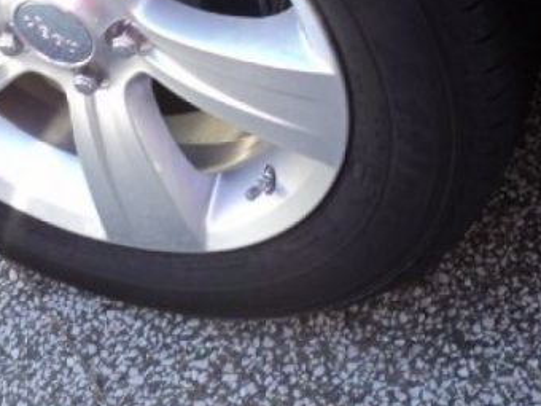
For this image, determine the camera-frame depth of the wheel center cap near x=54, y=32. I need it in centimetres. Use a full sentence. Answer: The wheel center cap near x=54, y=32 sits 138.4 centimetres from the camera.
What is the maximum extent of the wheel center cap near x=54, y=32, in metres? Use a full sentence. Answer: Judging from the image, the wheel center cap near x=54, y=32 is about 0.068 metres long.
